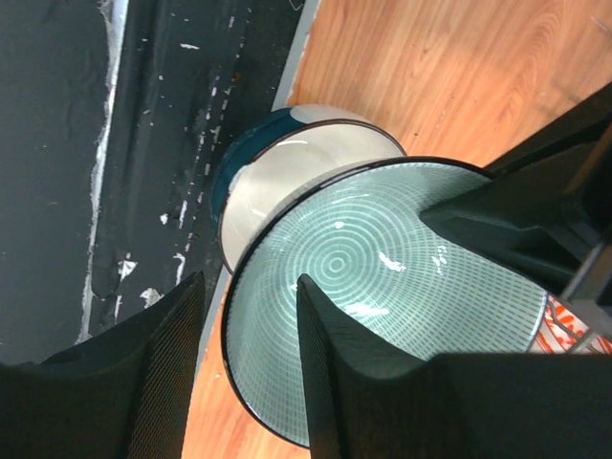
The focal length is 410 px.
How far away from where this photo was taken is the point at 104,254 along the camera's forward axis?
252 millimetres

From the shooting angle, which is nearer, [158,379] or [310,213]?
[158,379]

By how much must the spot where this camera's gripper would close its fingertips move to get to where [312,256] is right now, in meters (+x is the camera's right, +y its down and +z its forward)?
(0.023, -0.007, 0.024)

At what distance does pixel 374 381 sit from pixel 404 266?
147 mm

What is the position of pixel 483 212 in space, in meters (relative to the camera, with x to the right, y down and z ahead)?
(0.050, -0.005, 0.123)

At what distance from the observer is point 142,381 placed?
7.2 cm

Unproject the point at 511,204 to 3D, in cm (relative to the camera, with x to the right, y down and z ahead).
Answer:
(5.2, -0.7, 11.0)

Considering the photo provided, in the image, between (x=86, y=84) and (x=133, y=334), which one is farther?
(x=86, y=84)

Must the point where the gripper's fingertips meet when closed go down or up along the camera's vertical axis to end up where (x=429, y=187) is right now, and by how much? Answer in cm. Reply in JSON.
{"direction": "up", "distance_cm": 3.4}

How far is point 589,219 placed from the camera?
87 millimetres

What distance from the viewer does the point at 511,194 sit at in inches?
4.45

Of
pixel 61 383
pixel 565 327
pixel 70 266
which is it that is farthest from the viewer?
pixel 565 327

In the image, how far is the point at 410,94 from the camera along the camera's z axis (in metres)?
0.28

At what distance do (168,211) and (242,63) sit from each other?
3.96 inches

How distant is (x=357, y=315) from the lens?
0.19m

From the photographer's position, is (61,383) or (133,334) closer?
(61,383)

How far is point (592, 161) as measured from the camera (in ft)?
0.30

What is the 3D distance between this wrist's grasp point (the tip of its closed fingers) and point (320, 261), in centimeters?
3.9

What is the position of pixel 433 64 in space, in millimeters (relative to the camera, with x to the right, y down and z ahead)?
(81, -106, 272)

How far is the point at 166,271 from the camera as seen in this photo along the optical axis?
279 millimetres

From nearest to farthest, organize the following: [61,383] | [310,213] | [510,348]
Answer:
1. [61,383]
2. [310,213]
3. [510,348]

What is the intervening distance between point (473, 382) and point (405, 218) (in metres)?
0.14

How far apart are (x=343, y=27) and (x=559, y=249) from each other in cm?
17.3

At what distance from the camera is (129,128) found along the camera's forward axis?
0.22 metres

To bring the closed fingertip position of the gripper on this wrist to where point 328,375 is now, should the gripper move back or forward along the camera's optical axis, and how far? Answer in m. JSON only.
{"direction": "back", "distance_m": 0.080}

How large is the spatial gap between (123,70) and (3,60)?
5.3 centimetres

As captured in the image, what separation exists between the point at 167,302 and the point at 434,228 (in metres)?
0.10
